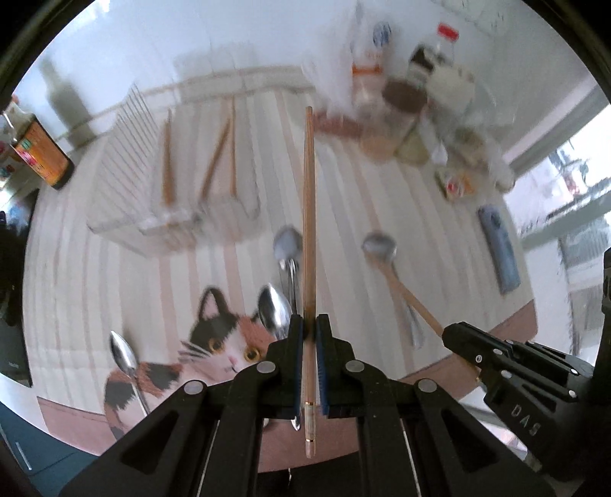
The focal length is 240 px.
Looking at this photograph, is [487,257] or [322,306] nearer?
[322,306]

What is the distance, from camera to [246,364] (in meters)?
0.217

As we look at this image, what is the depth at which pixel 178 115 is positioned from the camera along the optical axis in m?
0.282

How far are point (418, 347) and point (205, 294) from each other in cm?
25.2

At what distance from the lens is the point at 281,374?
66 millimetres

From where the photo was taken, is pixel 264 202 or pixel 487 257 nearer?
pixel 264 202

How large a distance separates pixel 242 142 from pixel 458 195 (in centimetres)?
34.0

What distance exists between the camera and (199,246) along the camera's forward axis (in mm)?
240

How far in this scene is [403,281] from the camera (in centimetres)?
26.5

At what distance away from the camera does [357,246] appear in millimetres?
268

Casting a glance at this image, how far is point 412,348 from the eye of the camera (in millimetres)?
246

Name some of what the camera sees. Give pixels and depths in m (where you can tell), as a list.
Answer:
- wooden chopstick [308,214]: 0.127 m
- clear utensil rack [172,184]
- sauce bottle [38,149]

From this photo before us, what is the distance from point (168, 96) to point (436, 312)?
51.6 centimetres

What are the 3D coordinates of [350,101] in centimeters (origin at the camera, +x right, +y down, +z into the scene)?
(5.6, -20.9, 25.3)

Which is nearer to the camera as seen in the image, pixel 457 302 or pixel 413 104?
pixel 413 104

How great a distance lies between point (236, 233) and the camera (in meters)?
0.231

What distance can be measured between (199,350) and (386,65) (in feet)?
1.551

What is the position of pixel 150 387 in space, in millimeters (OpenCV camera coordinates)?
(-176, 141, 189)
